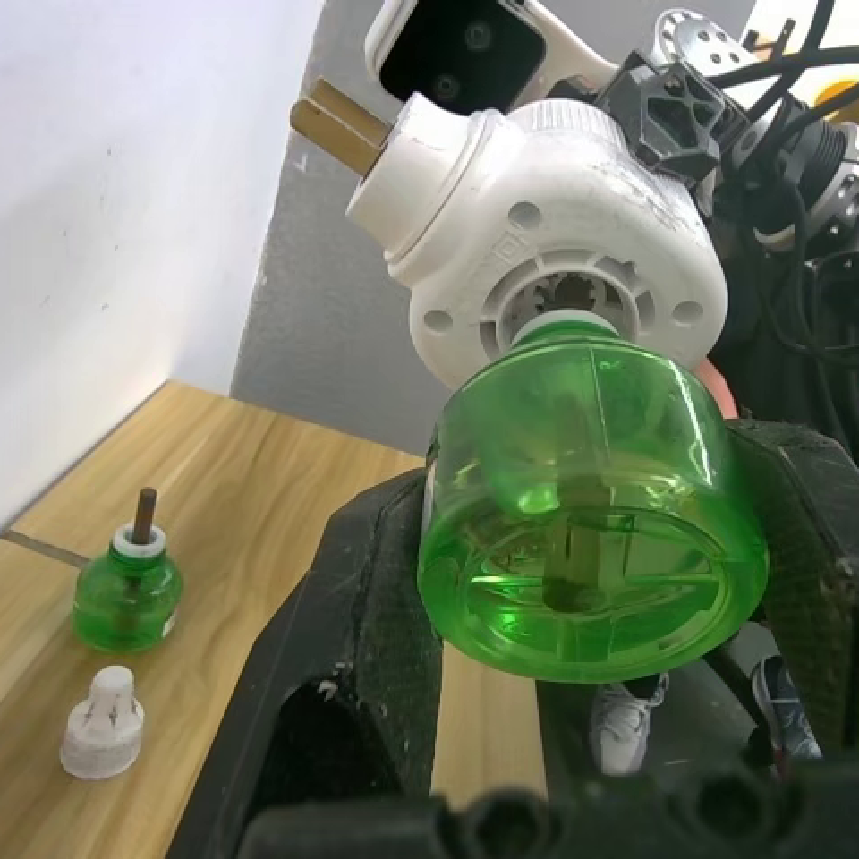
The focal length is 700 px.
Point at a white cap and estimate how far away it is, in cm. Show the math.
Location: (99, 720)
Edges: (70, 715), (141, 732)
Apparent size = √((141 - 70)² + (732 - 715)²) = 73 px
Real size ≈ 2.8 cm
Depth = focal length · real size / apparent size = 700 · 2.8 / 73 = 26.8 cm
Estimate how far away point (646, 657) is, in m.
0.097
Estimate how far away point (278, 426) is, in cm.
57.0
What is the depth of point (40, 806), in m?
0.262
